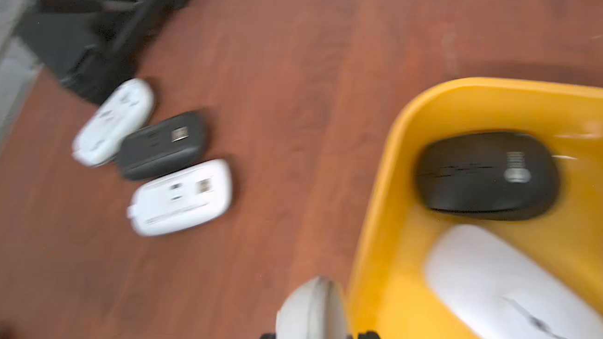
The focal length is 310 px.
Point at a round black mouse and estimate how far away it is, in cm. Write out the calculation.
Pixel: (488, 177)
Edge pixels: (485, 218), (490, 132)
Span in pixels = √((490 − 485)² + (218 − 132)²) = 86 px
Real span ≈ 5.8 cm
Distance = focal length × real span / span in pixels = 310 × 5.8 / 86 = 20.9 cm
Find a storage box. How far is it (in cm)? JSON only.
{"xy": [541, 88], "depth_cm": 19.2}
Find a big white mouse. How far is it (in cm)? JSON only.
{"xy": [517, 311], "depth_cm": 19.7}
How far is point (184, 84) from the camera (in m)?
0.382
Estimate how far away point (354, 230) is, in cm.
26.9
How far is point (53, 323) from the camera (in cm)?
33.9
